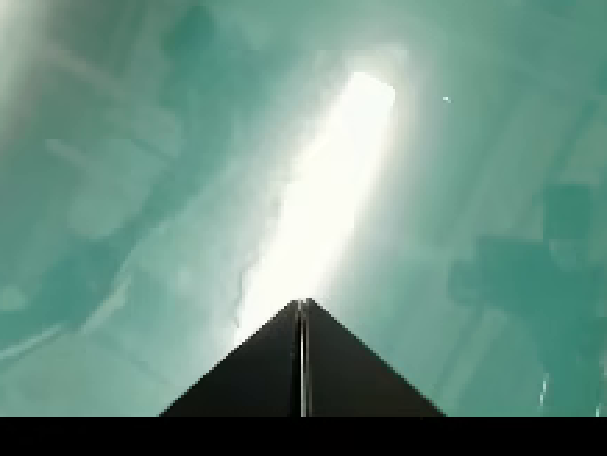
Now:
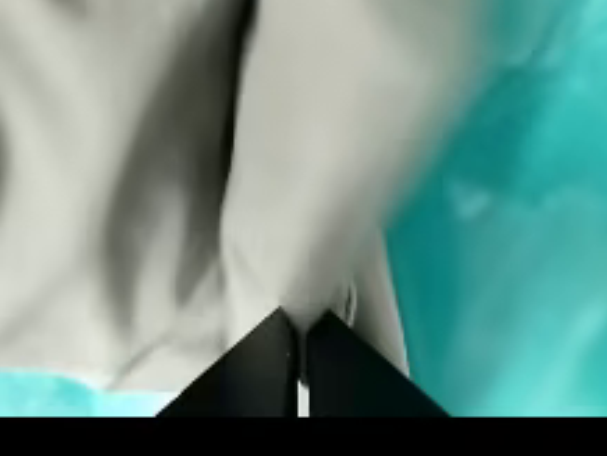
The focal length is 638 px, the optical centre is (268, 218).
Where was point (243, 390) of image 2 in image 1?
on the gripper
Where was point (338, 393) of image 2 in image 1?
on the gripper
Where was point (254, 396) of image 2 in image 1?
on the gripper
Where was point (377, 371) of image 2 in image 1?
on the gripper
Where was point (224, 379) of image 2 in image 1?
on the gripper
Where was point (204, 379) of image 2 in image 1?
on the gripper
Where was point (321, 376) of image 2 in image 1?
on the gripper
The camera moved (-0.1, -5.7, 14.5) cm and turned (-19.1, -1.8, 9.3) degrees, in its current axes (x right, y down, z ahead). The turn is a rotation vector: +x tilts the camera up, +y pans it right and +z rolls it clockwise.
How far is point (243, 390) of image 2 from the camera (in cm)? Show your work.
Same point in image 1: it moves with the camera, so can't triangulate
Depth ~ 11.4 cm
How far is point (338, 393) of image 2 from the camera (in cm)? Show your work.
Same point in image 1: it moves with the camera, so can't triangulate
Depth ~ 11.3 cm
